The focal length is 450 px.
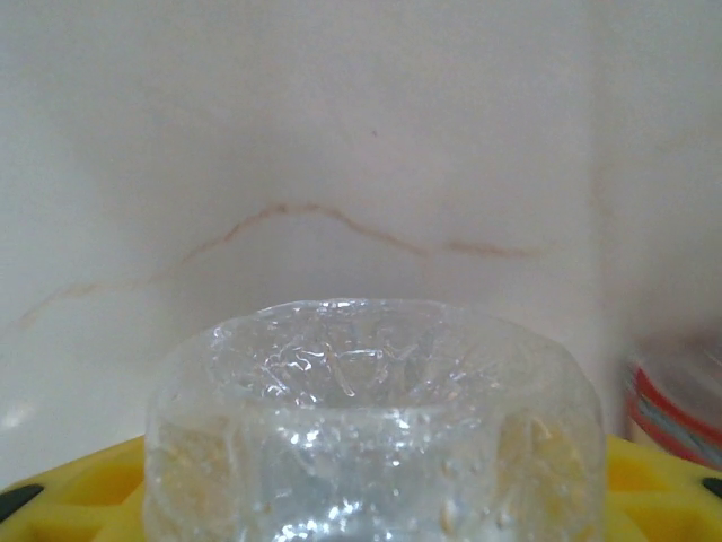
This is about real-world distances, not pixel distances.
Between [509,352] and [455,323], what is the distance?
0.065ft

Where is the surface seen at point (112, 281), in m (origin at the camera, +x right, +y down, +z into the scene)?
(-0.058, 0.003, 0.102)

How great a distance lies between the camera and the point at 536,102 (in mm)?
113

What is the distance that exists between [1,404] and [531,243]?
0.137m

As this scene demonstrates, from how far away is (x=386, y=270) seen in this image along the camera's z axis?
11.4cm

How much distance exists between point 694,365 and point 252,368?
0.118 m

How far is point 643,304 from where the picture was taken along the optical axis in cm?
13.3

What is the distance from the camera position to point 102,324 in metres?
0.103

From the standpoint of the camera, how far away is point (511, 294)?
0.403 feet

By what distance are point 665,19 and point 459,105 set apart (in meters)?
0.061

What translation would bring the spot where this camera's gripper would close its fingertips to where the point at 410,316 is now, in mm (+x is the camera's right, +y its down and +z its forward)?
(11, -23, 25)

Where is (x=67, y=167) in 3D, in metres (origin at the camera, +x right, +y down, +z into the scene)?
(-0.064, -0.022, 0.095)

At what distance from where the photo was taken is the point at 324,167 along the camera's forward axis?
106 mm

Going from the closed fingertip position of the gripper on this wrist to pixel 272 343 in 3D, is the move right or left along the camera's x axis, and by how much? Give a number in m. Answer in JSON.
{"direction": "left", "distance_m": 0.024}

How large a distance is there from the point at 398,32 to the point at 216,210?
5.9 cm

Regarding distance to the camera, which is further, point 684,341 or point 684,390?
point 684,341

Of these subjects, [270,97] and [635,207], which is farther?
[635,207]

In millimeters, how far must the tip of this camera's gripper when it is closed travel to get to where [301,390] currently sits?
22

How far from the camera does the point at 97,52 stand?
0.302 feet

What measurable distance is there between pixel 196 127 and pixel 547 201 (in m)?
0.090

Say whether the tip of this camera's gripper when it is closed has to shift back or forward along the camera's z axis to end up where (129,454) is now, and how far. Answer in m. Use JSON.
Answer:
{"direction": "back", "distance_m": 0.021}

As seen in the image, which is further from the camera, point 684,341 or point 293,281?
point 684,341

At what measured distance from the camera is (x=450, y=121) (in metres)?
0.109

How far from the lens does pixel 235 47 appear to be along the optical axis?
9.7cm

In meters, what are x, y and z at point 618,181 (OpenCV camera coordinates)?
(0.071, -0.025, 0.122)
